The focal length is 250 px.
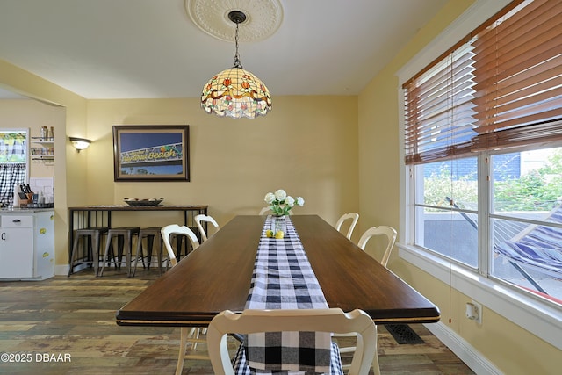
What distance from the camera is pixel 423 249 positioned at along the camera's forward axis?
224cm

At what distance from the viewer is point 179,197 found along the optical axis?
3.89 metres

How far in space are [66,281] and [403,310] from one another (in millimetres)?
4136

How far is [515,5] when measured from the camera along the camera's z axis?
4.31 feet

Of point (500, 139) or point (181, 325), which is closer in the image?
point (181, 325)

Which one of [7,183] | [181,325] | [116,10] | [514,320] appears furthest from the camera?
[7,183]

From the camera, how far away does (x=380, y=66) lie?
2.86 meters

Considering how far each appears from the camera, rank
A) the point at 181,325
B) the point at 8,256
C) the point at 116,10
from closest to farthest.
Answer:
the point at 181,325 < the point at 116,10 < the point at 8,256

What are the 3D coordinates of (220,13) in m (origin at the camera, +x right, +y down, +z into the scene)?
(-0.43, -1.24, 1.81)

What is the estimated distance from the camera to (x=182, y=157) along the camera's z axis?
12.7 ft

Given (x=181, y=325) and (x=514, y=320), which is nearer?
(x=181, y=325)

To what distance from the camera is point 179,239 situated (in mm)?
3648

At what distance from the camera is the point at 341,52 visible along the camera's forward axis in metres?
2.54

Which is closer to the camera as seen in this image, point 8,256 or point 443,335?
point 443,335

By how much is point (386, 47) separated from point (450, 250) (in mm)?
1929

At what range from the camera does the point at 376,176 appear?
10.4ft

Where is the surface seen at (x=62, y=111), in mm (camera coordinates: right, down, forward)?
(-3006, -1052, 3496)

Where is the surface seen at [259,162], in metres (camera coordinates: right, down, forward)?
(-0.33, -0.38, 3.87)

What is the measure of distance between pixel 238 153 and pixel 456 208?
2.87m

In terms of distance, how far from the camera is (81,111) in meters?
3.77

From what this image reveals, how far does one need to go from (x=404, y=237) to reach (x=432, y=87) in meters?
1.35

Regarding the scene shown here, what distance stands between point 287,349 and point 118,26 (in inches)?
105

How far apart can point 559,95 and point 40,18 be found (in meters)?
3.40
